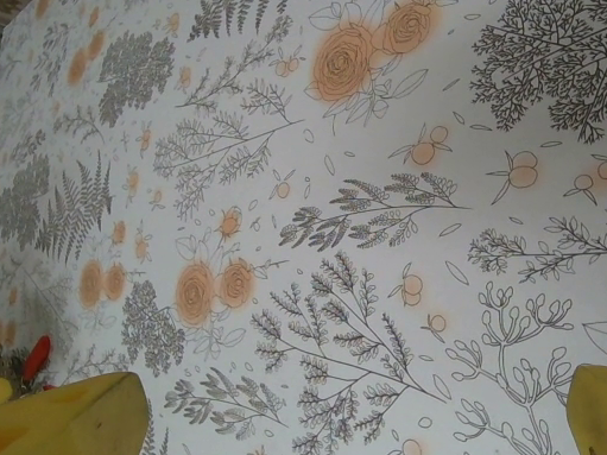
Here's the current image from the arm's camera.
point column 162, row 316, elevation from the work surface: 0.0 cm.
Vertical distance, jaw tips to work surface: 10.5 cm.
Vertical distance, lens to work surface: 18.5 cm.
